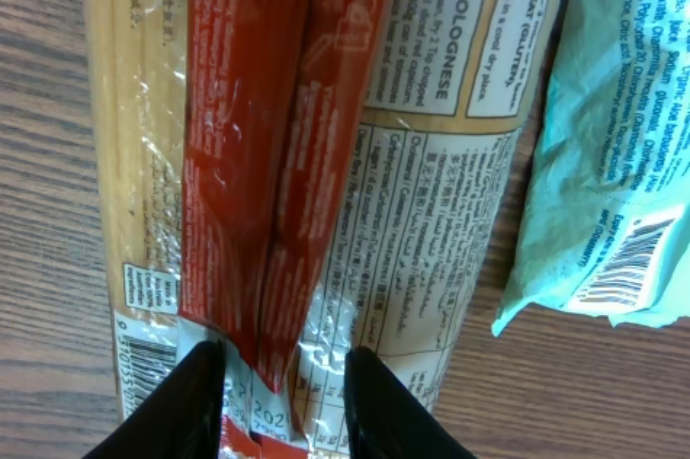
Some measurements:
[request] Looking down from my wrist, is the small barcode near <616, 286> off to my left? Answer yes or no.
[reply] No.
[request] Could you tell me how far to the left or right the pale teal packet is from the fingers? Report lengths in mm.
[reply] Measured left/right from the fingertips, the pale teal packet sits 73 millimeters right.
[request] What's the along-axis gap between the gripper tips and the small barcode near <616, 286>? Report lengths in mm.
[reply] The gripper's remaining advance to be level with the small barcode near <616, 286> is 14 millimeters.
[request] Robot, how far forward along the approach axis is the pale teal packet from your fingertips? Report lengths in mm.
[reply] Measured along the approach axis, the fingertips are short of the pale teal packet by 12 millimeters.
[request] In the image, to point at the pale teal packet, up or down for the end effector?
[reply] In the gripper's camera frame, the direction toward the pale teal packet is up.
